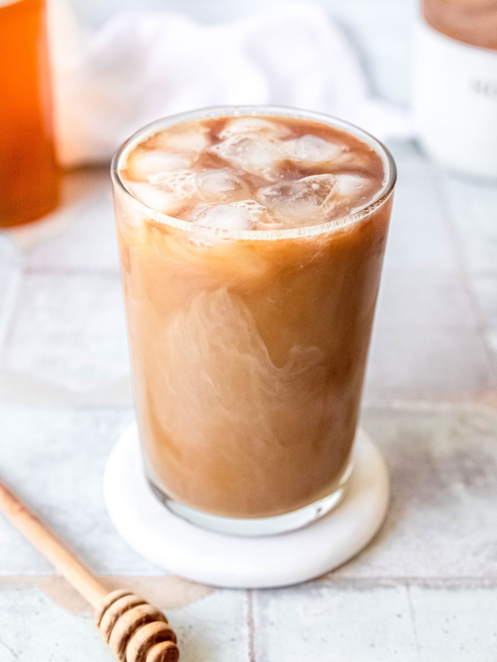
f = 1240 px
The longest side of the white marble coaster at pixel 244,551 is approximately 8.9 centimetres.
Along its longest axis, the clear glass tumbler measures 13.3 centimetres.
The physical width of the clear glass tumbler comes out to 7.3 centimetres.
